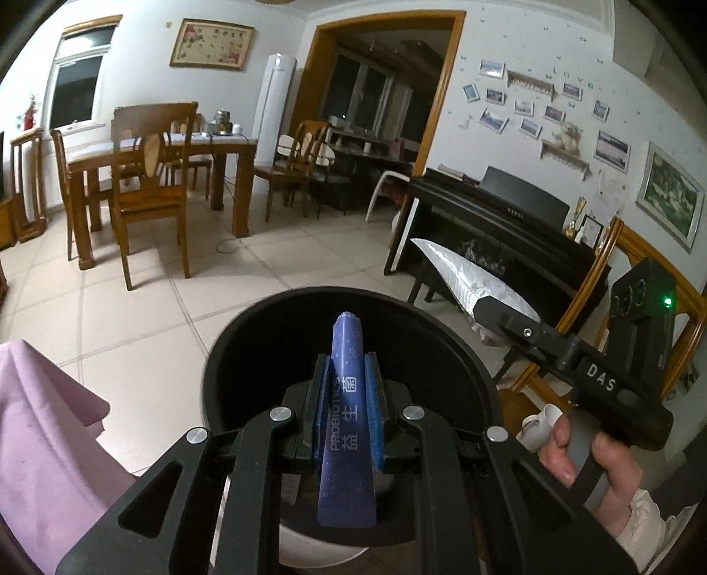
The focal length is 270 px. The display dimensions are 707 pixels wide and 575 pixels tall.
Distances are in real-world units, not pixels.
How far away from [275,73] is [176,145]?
2.247 meters

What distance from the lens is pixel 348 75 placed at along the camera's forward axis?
324.3cm

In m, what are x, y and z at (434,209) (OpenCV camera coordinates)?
(0.618, -0.620, 1.800)

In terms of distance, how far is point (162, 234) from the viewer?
1.792m

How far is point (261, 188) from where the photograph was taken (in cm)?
302.6

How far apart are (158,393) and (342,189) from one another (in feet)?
9.028

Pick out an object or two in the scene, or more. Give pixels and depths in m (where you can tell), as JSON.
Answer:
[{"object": "black piano", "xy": [486, 217], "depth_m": 1.317}, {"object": "silver packet", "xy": [464, 277]}, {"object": "round black trash bin", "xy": [248, 336], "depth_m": 0.242}, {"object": "pink cloth", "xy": [40, 434]}]

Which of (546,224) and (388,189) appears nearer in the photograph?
(546,224)

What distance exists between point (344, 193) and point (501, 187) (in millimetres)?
1994

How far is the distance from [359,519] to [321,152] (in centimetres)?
283.2

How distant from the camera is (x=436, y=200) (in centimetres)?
152.3

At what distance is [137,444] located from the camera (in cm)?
62.6

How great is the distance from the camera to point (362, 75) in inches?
132.27

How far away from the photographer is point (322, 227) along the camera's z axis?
2.577m

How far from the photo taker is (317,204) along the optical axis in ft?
10.166

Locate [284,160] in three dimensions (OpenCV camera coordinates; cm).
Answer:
(-72.0, -157.1, 281.1)

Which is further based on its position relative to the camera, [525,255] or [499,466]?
[525,255]

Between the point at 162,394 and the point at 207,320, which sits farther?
the point at 207,320
